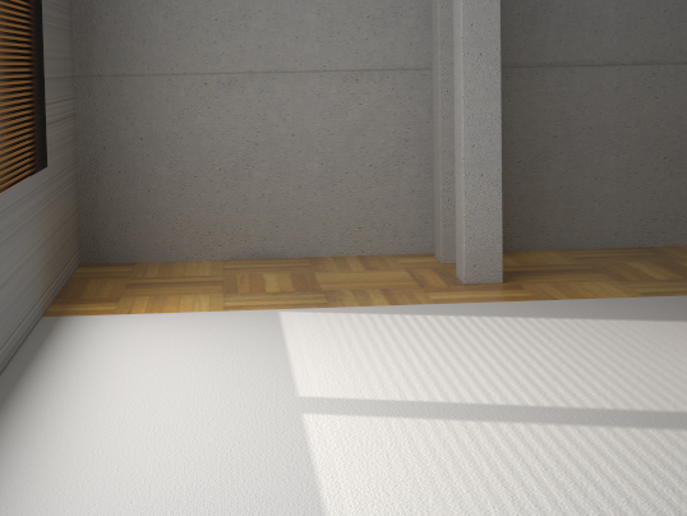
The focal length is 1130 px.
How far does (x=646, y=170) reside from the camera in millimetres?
6796

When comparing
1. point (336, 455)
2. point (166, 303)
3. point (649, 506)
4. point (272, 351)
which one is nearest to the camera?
point (649, 506)

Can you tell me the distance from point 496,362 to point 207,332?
1.26 meters

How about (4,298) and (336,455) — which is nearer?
(336,455)

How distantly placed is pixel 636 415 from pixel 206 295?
2514 millimetres

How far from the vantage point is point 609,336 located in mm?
4719

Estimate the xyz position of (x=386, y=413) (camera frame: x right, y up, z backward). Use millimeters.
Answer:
(136, -497, -3742)

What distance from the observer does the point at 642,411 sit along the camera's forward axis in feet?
12.3

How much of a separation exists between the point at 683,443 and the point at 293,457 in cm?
115

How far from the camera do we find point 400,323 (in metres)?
4.98

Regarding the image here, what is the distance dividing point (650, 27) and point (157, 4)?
2898mm

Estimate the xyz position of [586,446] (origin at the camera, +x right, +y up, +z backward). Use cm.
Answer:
(71, -54, -342)

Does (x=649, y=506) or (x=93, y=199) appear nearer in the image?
(x=649, y=506)

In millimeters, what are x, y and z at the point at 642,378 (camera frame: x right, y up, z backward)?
(1054, -419, -4112)

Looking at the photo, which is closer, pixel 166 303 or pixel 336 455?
pixel 336 455

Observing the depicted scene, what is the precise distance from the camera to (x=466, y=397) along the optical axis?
12.8ft

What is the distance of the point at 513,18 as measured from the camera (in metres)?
6.56

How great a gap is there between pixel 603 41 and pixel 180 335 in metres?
3.29

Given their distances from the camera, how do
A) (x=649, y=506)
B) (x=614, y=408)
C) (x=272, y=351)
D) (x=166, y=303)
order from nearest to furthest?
(x=649, y=506)
(x=614, y=408)
(x=272, y=351)
(x=166, y=303)

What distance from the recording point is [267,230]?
6.62 meters

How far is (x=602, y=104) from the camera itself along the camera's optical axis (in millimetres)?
6702

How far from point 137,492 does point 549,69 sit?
170 inches

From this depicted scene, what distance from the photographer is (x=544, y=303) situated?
5.35 metres
